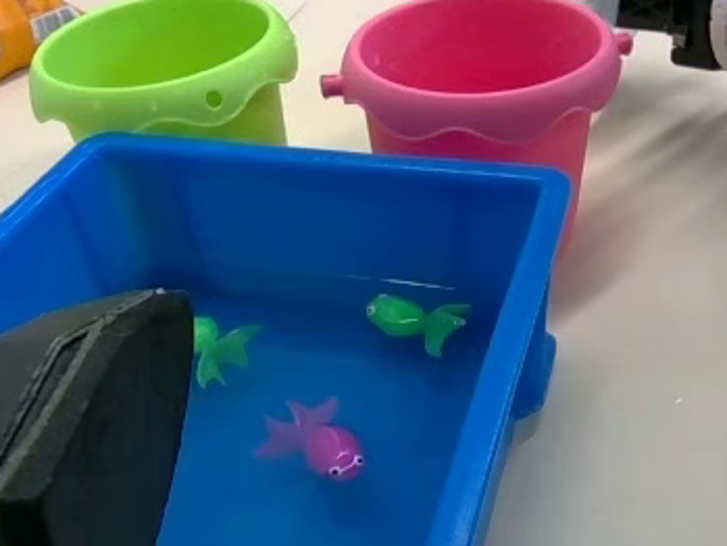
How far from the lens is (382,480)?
26.7 cm

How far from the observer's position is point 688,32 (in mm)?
435

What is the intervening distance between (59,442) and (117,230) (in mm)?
296

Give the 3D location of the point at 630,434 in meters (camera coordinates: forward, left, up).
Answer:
(0.282, -0.094, -0.057)

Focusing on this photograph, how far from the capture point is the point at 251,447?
0.937 feet

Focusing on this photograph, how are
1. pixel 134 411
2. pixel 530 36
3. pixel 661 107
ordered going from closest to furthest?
pixel 134 411 → pixel 530 36 → pixel 661 107

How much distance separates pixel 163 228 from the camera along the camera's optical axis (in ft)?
1.151

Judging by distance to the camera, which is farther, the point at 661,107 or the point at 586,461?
the point at 661,107

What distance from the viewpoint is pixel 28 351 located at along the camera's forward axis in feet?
0.238

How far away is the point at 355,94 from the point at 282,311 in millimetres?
93

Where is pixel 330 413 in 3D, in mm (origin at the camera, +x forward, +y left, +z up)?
(293, 12, -51)

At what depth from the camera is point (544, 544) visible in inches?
9.77

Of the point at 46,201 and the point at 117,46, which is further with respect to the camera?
the point at 117,46

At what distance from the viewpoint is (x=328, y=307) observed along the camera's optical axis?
0.340 m

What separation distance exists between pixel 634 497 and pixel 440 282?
0.107 metres

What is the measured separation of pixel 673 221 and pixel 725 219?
2.5 centimetres

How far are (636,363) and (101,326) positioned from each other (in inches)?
10.64

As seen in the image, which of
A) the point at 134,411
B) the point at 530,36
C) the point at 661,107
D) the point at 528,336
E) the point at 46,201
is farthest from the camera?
the point at 661,107

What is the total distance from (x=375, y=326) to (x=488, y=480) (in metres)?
0.139

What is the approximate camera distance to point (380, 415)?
0.951ft

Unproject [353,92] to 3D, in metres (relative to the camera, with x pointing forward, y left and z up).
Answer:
(0.340, 0.004, 0.071)

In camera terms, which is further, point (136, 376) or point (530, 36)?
point (530, 36)

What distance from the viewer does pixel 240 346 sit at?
0.330 meters
